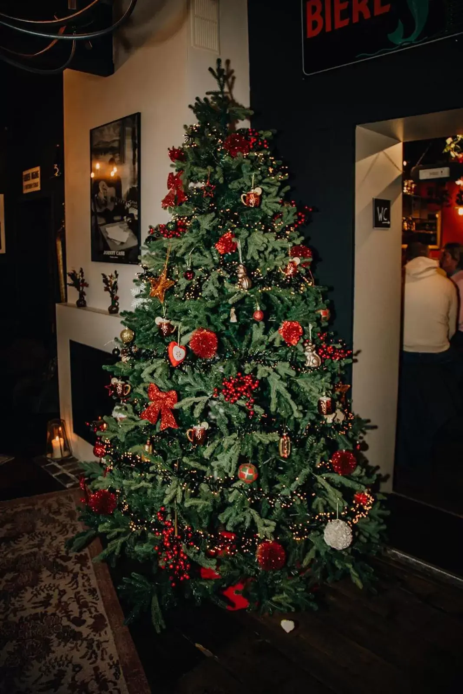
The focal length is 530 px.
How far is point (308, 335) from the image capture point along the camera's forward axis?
2867 mm

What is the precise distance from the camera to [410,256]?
4.27 m

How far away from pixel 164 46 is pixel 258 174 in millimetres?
1336

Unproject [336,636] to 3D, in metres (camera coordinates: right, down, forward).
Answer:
(0.50, 1.36, 2.50)

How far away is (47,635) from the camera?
2.51 meters

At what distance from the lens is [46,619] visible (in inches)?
103

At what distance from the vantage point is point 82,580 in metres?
2.96

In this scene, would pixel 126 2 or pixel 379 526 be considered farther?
pixel 126 2

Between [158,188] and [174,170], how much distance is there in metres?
0.19

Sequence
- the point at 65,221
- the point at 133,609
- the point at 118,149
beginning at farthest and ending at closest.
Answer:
the point at 65,221 → the point at 118,149 → the point at 133,609

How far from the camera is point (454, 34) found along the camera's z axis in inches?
101

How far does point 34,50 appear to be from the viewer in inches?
139

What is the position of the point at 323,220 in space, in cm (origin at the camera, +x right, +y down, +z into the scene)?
(57, -79, 331)

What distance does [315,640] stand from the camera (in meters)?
2.47

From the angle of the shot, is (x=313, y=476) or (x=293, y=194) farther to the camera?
(x=293, y=194)

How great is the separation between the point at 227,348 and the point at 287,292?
44 cm

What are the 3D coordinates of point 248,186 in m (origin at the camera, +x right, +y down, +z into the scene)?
(0.09, -0.86, 2.86)

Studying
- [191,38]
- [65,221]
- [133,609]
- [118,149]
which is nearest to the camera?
[133,609]

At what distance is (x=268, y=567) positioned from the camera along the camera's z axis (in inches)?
102

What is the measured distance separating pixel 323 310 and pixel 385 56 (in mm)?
1414

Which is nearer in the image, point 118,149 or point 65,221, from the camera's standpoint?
point 118,149

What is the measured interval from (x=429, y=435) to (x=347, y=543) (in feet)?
5.75

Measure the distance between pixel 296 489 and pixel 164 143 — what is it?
2336mm
